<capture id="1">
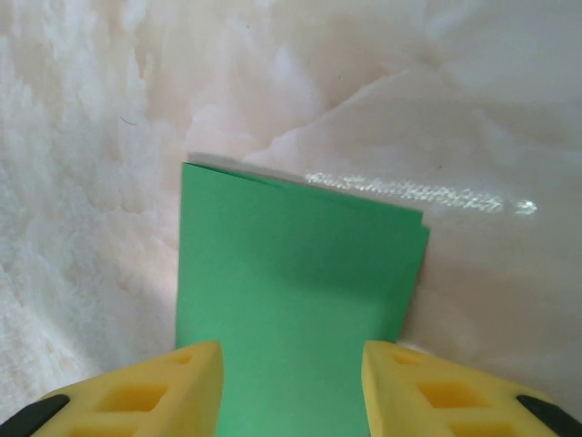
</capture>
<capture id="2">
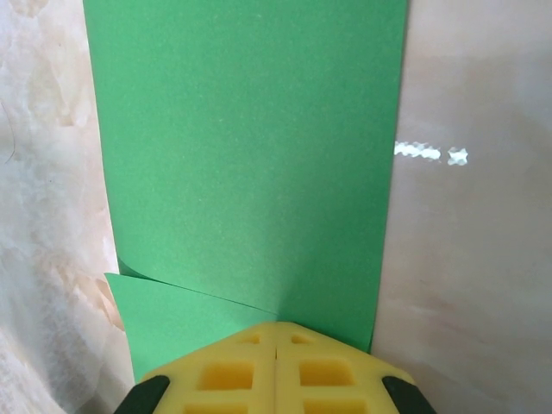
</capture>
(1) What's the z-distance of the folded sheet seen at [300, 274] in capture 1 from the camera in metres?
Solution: 0.117
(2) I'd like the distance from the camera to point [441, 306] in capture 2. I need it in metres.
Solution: 0.069
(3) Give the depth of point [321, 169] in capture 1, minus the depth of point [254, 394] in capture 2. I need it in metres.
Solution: 0.050
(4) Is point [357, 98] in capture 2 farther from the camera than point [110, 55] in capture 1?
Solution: no
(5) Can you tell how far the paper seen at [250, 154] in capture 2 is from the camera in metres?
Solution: 0.086
